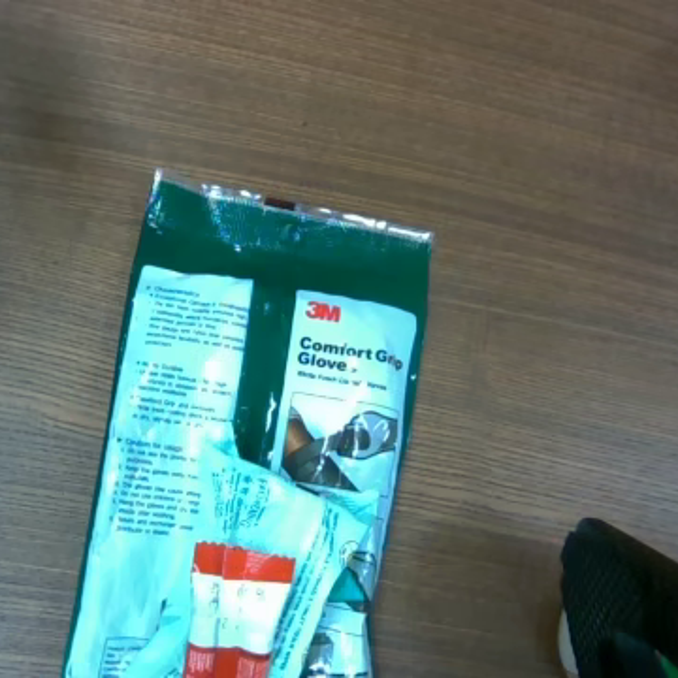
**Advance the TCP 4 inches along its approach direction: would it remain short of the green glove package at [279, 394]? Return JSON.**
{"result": true}

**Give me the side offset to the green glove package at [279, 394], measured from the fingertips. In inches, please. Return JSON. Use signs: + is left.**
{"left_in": -0.5}

